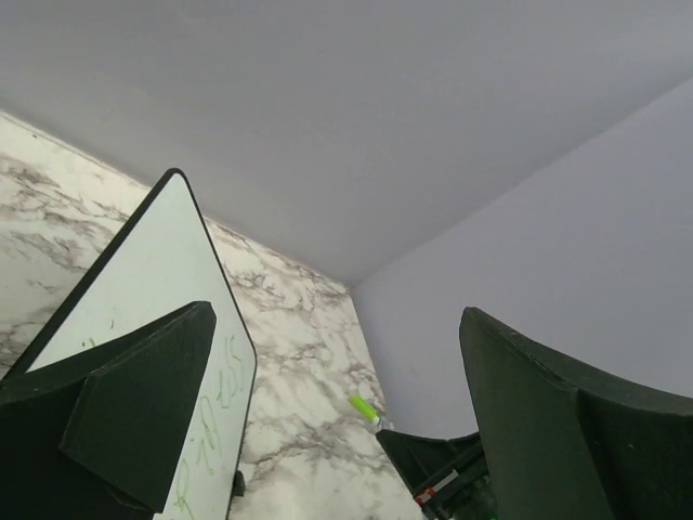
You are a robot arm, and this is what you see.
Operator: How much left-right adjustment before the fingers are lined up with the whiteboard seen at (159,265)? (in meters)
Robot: 0.156 m to the left
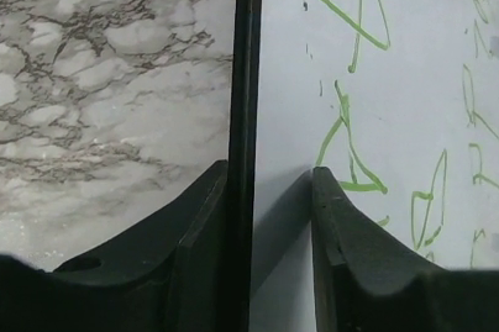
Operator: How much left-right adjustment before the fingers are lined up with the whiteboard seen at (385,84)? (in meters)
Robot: 0.047 m to the right
